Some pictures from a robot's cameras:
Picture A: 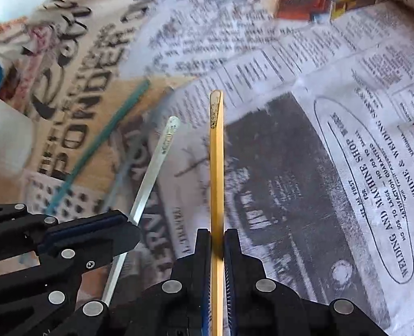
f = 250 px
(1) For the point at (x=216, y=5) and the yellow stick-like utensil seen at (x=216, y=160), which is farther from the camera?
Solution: I'd go with the point at (x=216, y=5).
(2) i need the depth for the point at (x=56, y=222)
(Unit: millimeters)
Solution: Somewhere near 121 millimeters.
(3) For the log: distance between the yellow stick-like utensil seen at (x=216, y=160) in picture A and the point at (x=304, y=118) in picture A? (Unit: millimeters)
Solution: Looks like 71 millimeters.
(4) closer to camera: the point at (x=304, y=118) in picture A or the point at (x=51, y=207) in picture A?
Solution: I'd say the point at (x=304, y=118) in picture A.
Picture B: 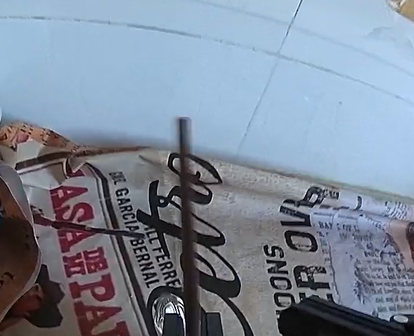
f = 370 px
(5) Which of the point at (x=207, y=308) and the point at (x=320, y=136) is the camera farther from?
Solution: It would be the point at (x=320, y=136).
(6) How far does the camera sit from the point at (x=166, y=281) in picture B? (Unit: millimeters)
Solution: Close to 306 millimeters.
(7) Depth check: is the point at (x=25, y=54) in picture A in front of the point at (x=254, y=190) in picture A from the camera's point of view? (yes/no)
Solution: no
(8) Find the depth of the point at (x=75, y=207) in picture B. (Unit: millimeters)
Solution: Estimated at 332 millimeters.
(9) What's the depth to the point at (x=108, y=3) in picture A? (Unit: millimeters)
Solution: Estimated at 292 millimeters.
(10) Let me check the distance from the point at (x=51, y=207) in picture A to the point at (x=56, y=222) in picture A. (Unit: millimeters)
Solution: That's roughly 110 millimeters.
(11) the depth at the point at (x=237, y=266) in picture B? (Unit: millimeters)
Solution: 339 millimeters, roughly.
